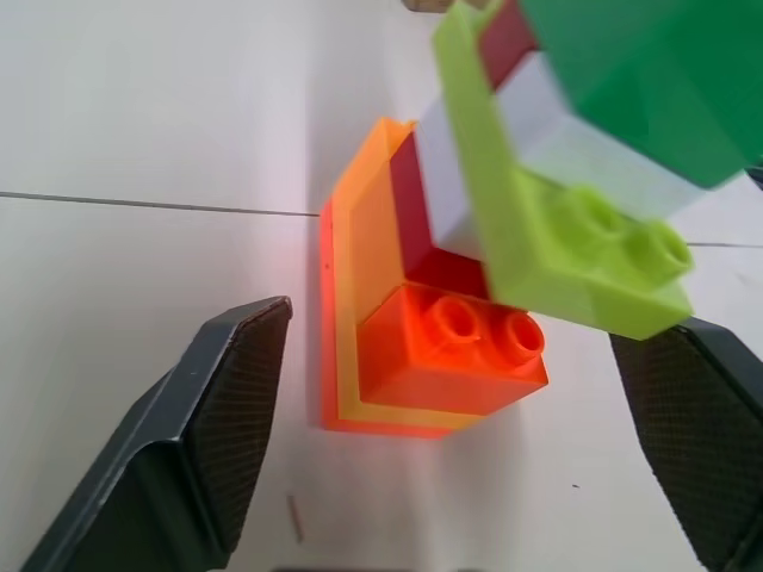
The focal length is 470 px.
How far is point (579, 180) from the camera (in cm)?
6.9
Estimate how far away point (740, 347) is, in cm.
7.0
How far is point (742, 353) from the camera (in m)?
0.069
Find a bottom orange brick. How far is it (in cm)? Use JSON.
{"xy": [438, 350], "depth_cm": 8.8}
